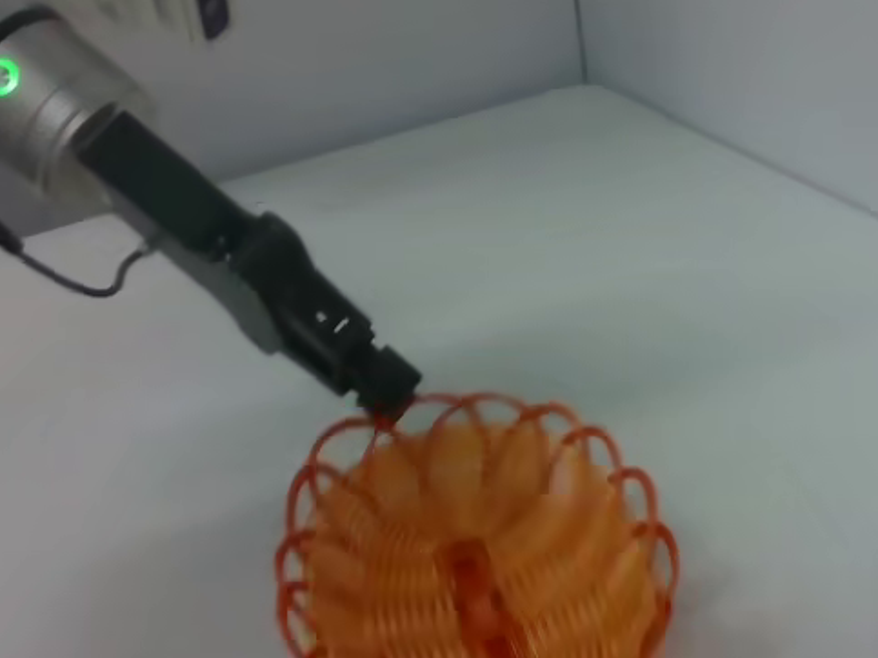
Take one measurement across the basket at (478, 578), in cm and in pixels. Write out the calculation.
Physical span ≈ 16.3 cm
Edge pixels: (279, 577), (677, 577)
Span in the image = 677 - 279 = 398 px
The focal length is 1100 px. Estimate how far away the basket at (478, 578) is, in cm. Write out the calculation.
Depth = focal length × physical span / span in the image = 1100 × 16.3 / 398 = 45.1 cm
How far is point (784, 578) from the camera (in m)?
0.434
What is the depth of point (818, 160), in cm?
69.9
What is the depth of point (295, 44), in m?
0.850
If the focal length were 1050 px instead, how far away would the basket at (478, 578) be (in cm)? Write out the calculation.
Depth = focal length × physical span / span in the image = 1050 × 16.3 / 398 = 43.0 cm
